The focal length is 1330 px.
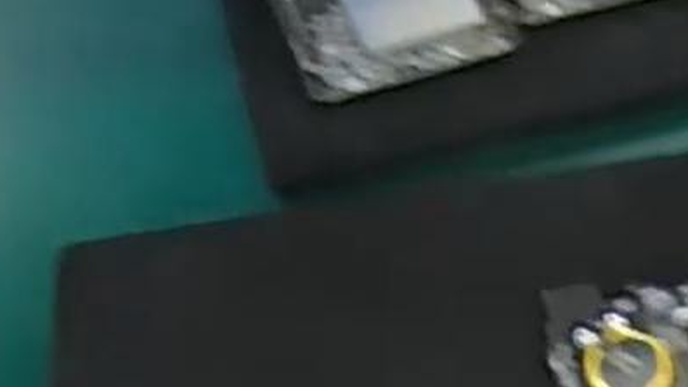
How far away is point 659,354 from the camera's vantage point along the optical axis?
33.5 centimetres

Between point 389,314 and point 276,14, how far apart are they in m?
0.13

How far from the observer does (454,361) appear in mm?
355

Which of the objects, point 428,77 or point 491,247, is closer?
point 491,247

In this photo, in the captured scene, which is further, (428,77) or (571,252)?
(428,77)

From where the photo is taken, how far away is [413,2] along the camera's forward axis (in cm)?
43.7

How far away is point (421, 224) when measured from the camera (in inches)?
15.36

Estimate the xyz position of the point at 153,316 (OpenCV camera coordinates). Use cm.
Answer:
(-5.1, 3.3, 36.7)

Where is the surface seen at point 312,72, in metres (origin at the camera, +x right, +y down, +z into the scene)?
(-0.010, -0.039, 0.424)

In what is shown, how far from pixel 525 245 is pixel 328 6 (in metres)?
0.11

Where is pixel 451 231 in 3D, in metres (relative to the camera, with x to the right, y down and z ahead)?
(0.031, 0.011, 0.388)

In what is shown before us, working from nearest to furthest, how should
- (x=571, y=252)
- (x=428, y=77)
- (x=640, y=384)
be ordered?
(x=640, y=384) → (x=571, y=252) → (x=428, y=77)

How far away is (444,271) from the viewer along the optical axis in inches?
14.80

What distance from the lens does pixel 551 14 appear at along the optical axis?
43.4cm

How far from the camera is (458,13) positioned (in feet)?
1.42

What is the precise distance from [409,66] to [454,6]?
2.7cm

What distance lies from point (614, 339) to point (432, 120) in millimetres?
110

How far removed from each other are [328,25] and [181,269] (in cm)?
10.4

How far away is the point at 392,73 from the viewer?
0.42 metres

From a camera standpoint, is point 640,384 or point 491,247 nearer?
point 640,384

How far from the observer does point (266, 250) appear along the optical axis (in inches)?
15.03

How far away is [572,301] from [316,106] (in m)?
0.12

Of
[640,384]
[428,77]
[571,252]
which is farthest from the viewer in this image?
[428,77]
